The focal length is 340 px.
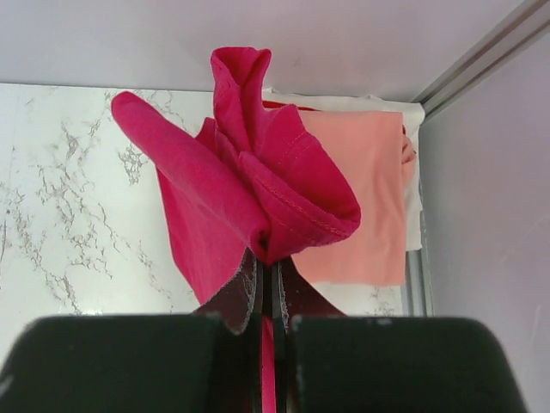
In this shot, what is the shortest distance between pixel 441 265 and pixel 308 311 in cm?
47.2

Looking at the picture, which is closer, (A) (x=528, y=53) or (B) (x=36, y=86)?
(A) (x=528, y=53)

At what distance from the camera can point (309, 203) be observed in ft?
0.393

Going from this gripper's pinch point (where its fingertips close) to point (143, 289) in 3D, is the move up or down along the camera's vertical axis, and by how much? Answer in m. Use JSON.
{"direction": "down", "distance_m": 0.083}

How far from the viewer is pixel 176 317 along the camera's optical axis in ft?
0.113

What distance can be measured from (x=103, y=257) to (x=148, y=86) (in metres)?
0.242

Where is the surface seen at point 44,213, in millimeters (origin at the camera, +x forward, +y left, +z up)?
(423, 292, -8)

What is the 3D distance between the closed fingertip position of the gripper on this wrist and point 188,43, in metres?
0.325

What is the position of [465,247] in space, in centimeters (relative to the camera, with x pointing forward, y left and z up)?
(43.9, -25.3, -5.3)

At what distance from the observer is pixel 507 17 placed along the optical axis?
1.136 feet

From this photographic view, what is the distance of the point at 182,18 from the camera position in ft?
1.124

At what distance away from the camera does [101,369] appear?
3.1cm

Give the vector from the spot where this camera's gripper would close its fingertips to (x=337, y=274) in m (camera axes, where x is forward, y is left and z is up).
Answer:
(0.257, -0.079, -0.061)

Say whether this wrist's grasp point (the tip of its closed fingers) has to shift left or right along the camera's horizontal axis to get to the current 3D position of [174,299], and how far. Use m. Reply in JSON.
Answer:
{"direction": "left", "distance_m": 0.124}

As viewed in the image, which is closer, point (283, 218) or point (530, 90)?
point (283, 218)

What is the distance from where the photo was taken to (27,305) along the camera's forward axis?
15.79 inches

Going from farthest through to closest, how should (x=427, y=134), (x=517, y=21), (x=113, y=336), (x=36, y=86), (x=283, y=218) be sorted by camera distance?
(x=427, y=134), (x=36, y=86), (x=517, y=21), (x=283, y=218), (x=113, y=336)

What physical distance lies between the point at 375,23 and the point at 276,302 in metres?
0.362

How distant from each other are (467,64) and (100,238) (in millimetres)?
510

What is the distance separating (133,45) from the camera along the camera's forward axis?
0.383m

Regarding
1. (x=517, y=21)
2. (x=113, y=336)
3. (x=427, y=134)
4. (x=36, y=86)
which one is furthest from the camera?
(x=427, y=134)

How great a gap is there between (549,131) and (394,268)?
0.211m

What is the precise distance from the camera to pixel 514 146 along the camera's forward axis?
36.3 centimetres

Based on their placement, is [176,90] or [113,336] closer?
[113,336]

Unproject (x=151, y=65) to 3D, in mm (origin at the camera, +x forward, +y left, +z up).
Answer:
(423, 154, 179)

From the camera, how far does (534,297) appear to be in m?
0.339

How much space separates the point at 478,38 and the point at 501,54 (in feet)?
0.104
